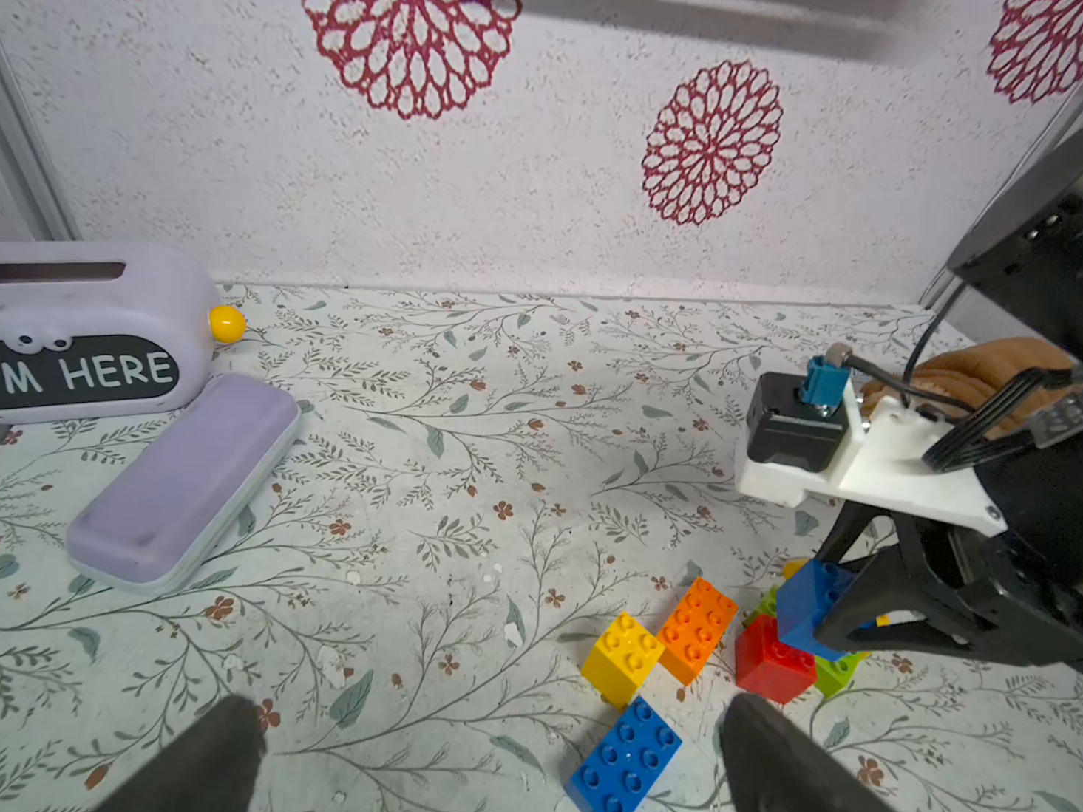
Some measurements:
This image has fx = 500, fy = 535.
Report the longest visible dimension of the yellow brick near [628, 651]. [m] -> 0.047
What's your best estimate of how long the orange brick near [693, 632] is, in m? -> 0.062
